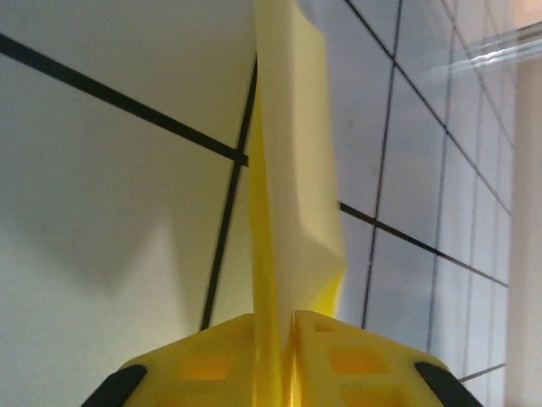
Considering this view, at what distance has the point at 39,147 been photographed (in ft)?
0.24

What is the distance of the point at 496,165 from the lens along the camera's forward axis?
0.41 meters

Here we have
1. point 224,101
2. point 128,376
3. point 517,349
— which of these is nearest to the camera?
point 128,376

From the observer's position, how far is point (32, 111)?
7.2 cm

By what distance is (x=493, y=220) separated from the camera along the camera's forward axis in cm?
39.0

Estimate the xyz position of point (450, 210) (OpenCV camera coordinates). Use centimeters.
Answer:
(14.9, 0.3, 27.5)

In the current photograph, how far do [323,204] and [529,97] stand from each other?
600mm

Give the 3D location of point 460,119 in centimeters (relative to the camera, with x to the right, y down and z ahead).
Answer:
(17.1, -7.9, 29.9)

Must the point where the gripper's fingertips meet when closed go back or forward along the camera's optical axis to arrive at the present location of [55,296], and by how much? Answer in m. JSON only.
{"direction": "back", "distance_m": 0.018}

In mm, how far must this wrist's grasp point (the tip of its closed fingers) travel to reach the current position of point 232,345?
24

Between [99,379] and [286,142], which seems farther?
[286,142]

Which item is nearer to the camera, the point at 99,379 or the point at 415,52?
the point at 99,379

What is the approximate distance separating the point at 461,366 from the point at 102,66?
34.8 centimetres

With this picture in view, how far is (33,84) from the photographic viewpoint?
0.07 m

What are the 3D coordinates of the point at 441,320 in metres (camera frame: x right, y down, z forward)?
(0.134, 0.088, 0.259)

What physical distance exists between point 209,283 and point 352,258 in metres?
0.09

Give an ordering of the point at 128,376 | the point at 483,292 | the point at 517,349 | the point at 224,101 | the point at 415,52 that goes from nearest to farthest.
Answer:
1. the point at 128,376
2. the point at 224,101
3. the point at 415,52
4. the point at 483,292
5. the point at 517,349

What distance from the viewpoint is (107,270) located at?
0.272 ft

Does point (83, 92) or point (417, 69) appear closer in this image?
point (83, 92)

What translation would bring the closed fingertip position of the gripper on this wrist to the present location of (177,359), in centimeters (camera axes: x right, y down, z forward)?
(-2.1, -0.3, -2.5)

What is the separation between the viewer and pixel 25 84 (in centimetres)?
7.1

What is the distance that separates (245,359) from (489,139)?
0.42 m

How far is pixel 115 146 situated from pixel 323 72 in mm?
98

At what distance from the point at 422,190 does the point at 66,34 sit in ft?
0.72

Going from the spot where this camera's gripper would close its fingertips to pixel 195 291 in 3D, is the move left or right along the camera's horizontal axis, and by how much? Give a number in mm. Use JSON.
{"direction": "left", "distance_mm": 25}

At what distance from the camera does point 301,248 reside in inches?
5.15

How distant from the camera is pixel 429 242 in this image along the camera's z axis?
9.51 inches
